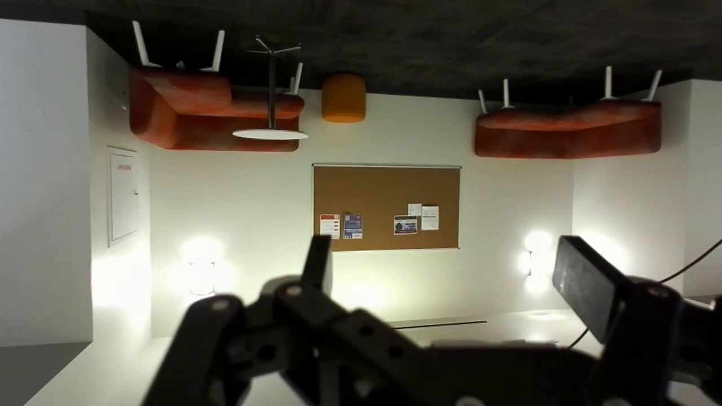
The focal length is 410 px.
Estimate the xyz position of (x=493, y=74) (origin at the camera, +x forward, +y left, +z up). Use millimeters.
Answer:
(4222, -1318, 1323)

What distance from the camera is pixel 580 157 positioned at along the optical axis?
192.30 inches

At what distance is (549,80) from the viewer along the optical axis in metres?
4.512

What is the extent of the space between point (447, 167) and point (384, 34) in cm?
221.8

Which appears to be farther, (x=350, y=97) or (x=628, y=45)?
(x=350, y=97)

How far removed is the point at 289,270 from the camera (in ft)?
15.279

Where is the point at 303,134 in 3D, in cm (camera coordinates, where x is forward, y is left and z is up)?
(356.1, 52.7, 59.7)

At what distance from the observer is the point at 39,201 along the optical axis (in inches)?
111.34

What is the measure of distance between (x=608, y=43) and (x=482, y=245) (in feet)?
8.587

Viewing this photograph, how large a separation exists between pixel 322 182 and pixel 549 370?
463.1 centimetres

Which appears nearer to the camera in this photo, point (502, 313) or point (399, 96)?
point (399, 96)

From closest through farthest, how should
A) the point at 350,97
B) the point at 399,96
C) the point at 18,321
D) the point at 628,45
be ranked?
the point at 18,321 < the point at 628,45 < the point at 350,97 < the point at 399,96

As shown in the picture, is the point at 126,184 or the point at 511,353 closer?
the point at 511,353

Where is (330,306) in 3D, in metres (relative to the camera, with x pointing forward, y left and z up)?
(0.107, 0.009, -0.027)

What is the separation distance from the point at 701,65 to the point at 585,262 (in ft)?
16.509

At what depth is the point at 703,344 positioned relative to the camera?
11.1 cm

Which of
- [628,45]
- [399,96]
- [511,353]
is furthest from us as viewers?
[399,96]

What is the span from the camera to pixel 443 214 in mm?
5028

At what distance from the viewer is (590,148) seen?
4740mm

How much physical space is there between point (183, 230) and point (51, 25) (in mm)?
2185

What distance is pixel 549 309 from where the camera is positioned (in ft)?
17.775

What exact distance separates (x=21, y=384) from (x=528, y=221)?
197.77 inches

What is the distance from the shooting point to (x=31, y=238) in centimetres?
282.2
